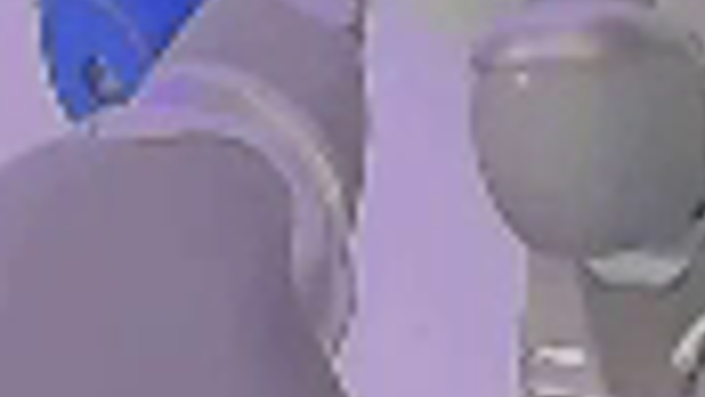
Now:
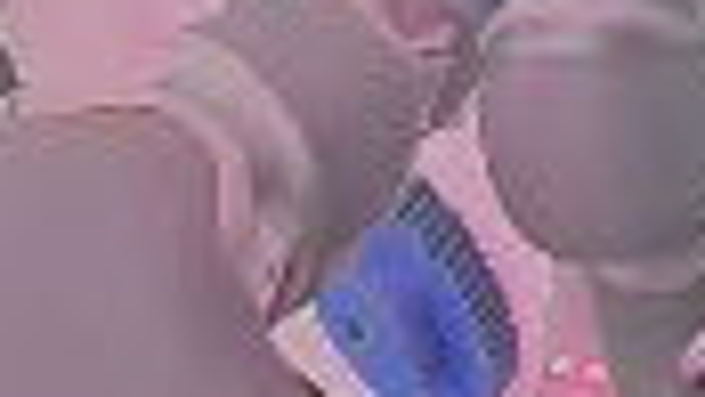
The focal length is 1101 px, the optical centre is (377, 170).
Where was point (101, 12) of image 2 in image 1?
out of view
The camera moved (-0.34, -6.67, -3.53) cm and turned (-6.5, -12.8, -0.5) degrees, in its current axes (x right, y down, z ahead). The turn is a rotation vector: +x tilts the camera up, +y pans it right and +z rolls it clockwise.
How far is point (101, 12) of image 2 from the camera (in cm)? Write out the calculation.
In image 1: out of view, so can't triangulate
Depth by eye ≈ 28.5 cm
